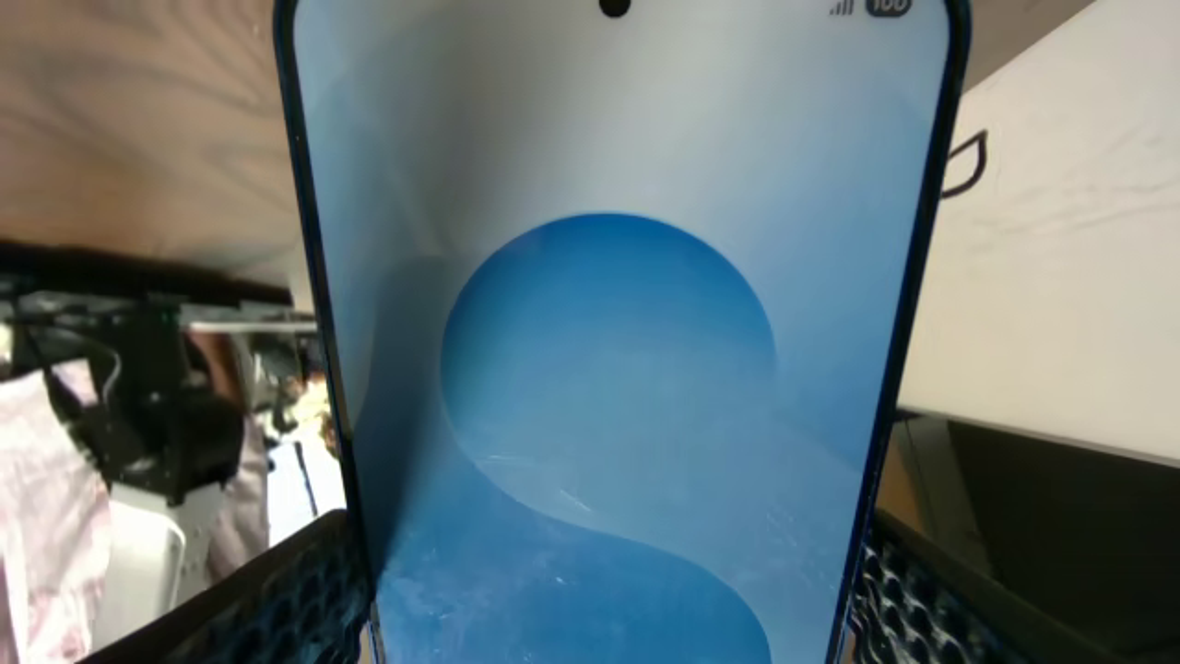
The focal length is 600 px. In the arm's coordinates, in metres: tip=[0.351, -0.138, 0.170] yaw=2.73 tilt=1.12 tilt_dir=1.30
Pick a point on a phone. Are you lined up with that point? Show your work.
Phone: pixel (616, 181)
Going straight down, the gripper lands at: (588, 544)
Offset right in the image: about 0.017 m
Offset up in the image: about 0.028 m
Image right, in the arm's axes = (cos(yaw), sin(yaw)) = (cos(2.73), sin(2.73)) = (-0.916, 0.400)
Image up, in the arm's axes = (-sin(yaw), cos(yaw)) = (-0.400, -0.916)
Move = offset right * image right + offset up * image up = 0.017 * (-0.916, 0.400) + 0.028 * (-0.400, -0.916) = (-0.027, -0.019) m
Goal = tip + move = (0.351, -0.138) + (-0.027, -0.019) = (0.324, -0.157) m
Distance to move = sqrt((-0.027)^2 + (-0.019)^2) = 0.033 m
Lined up (within 0.02 m)? 0.033 >= 0.02, so no
